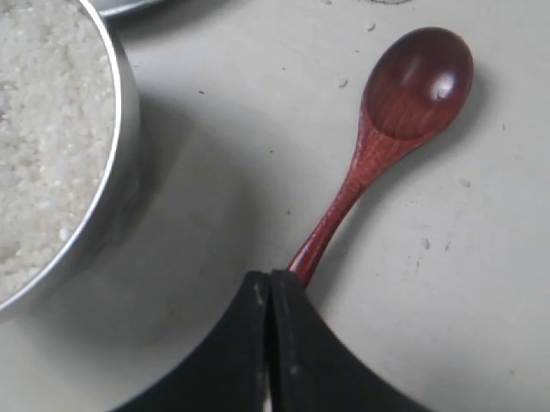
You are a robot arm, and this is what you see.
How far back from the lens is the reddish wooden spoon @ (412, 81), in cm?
17.6 cm
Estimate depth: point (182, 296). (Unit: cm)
18.6 cm
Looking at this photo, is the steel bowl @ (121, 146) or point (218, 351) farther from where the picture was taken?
the steel bowl @ (121, 146)
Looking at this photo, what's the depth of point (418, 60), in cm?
17.5 cm
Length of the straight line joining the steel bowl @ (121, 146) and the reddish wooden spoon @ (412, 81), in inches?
4.6 in
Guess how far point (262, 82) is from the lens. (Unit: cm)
20.1 cm
